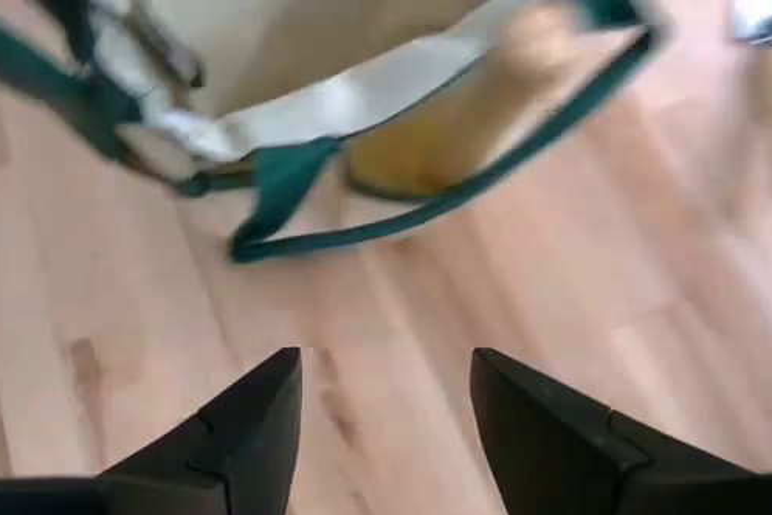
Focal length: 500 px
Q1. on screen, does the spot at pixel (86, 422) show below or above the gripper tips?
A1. Below.

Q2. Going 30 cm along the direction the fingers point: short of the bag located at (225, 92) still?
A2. No.

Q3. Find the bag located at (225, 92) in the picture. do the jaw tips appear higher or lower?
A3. Lower.

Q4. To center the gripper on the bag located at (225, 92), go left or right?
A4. Left.

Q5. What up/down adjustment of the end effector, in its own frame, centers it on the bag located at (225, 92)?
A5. 5.5 cm up.

